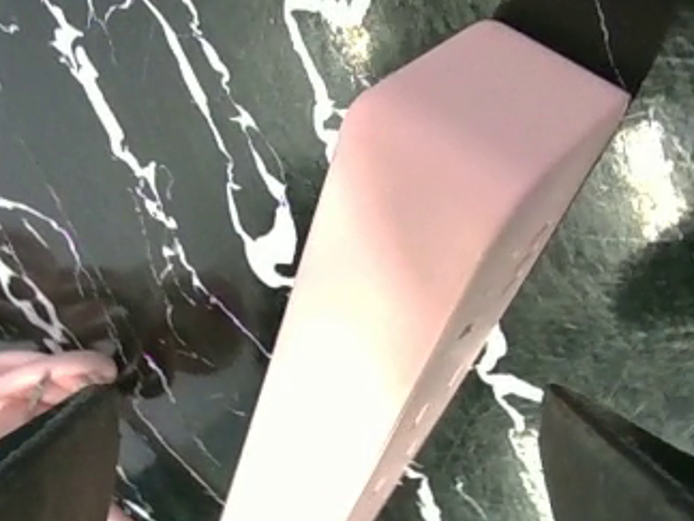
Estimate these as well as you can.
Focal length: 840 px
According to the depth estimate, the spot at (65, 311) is 27.9 cm from the camera.
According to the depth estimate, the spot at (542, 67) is 12.5 cm from the camera.
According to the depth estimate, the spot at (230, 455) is 26.7 cm from the camera.
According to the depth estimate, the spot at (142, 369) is 27.0 cm from the camera.
